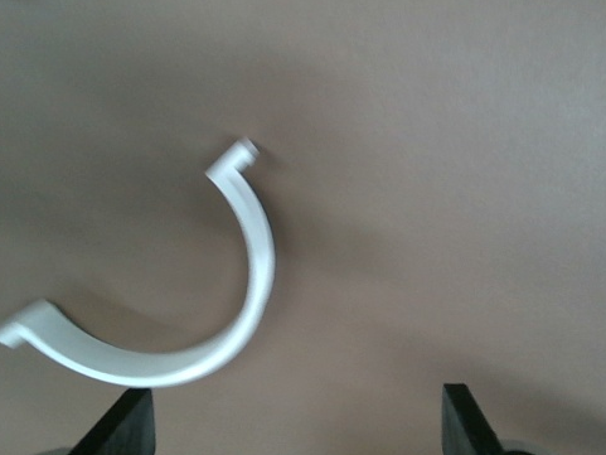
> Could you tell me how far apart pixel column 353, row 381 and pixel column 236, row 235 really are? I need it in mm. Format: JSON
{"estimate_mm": 123}
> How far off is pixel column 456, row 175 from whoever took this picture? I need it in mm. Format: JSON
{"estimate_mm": 274}
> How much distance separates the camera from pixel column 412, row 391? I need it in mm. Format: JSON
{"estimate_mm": 319}
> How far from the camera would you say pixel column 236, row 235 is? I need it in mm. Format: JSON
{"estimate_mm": 296}
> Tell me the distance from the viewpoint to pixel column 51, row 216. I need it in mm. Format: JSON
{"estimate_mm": 302}
